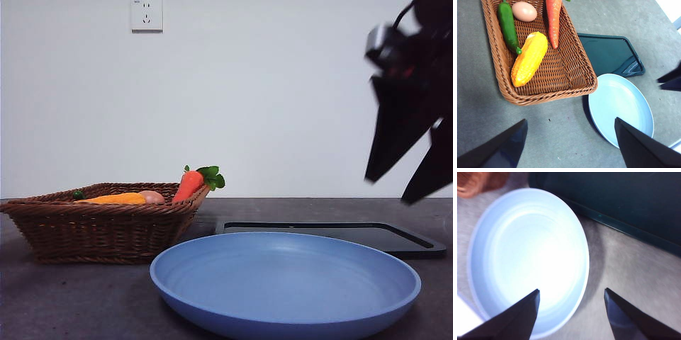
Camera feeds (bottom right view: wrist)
> what's the forward distance to the plate @ (488,235) from the fingertips along the gripper's axis
Tell me briefly.
Looks like 0.146 meters.
> What two moves in the plane at right angles to the fingers would put the TCP in line with the plate @ (488,235)? Answer in a sentence.
The offset is 0.135 meters to the left and 0.010 meters up.
